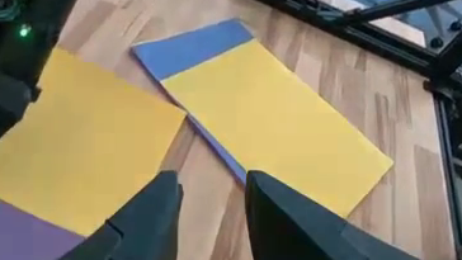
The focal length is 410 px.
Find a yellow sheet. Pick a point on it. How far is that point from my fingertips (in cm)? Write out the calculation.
Where the fingertips would meet: pixel (216, 193), depth: about 11.0 cm
Yellow sheet: pixel (274, 124), depth: about 61.5 cm
Forward = object depth - fingertip depth = 61.5 - 11.0 = 50.5 cm
Right of the fingertips: about 13.4 cm
Down from the fingertips: about -1.4 cm
Straight-line distance = sqrt(forward^2 + right^2 + down^2) = sqrt(50.5^2 + 13.4^2 + (-1.4)^2) = 52.3 cm
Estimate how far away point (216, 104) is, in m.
0.609
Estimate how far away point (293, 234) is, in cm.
7.4
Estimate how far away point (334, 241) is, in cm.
6.8
